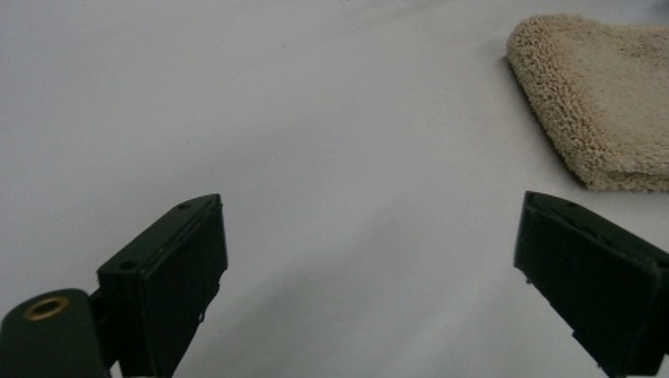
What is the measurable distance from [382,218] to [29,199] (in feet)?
0.480

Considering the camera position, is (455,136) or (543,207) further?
(455,136)

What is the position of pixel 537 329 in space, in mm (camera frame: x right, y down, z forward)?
(78, 54, 129)

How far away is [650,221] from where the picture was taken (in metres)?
0.168

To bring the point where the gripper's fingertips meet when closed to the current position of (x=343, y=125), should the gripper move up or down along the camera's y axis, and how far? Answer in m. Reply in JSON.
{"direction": "up", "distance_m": 0.041}

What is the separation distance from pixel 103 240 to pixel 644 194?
0.258 m

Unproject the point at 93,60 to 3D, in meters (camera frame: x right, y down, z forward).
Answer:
(-0.136, -0.073, 0.192)

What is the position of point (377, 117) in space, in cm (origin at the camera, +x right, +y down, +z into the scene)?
(2.5, -4.0, 19.2)

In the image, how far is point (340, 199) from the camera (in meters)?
0.155

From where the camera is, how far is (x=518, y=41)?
0.720ft

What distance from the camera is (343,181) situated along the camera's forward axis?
0.161m

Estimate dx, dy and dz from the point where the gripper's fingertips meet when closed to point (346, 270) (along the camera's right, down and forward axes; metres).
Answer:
(-0.006, 0.026, 0.023)

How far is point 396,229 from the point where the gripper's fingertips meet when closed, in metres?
0.042

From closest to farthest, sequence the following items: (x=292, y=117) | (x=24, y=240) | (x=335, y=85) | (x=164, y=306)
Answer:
(x=164, y=306) < (x=24, y=240) < (x=292, y=117) < (x=335, y=85)

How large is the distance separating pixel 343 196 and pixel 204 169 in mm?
65

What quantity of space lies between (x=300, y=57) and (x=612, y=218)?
0.194 metres

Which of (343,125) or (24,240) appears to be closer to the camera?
(24,240)

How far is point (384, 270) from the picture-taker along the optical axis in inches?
5.39

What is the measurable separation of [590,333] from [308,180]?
115 mm

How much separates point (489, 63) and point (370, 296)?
196 millimetres

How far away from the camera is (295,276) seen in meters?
0.131

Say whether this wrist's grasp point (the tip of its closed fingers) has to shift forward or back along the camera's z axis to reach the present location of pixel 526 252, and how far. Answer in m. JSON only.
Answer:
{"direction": "back", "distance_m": 0.024}

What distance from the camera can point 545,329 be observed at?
12.9cm

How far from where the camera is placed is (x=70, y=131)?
16.0 centimetres

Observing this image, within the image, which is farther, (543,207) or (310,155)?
(310,155)

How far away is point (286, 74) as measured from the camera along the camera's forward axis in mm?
205

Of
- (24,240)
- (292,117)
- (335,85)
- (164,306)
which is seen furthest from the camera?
(335,85)
